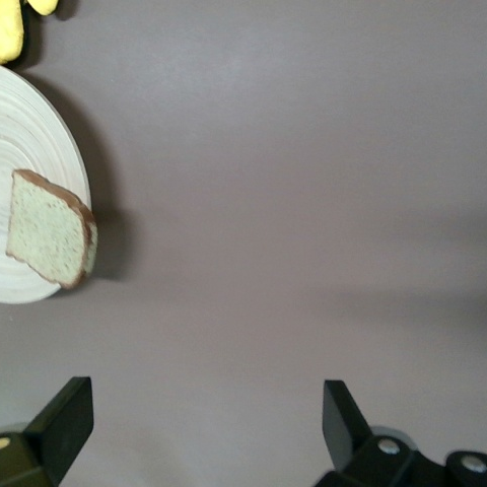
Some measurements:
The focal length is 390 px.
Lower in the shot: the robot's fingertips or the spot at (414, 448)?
the spot at (414, 448)
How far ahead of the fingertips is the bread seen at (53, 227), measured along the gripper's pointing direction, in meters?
roughly 0.299 meters
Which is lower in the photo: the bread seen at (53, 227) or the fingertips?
the fingertips
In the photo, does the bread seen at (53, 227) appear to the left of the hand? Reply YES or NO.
YES
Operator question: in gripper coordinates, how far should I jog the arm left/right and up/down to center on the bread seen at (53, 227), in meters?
left 0.200 meters and up 0.046 meters
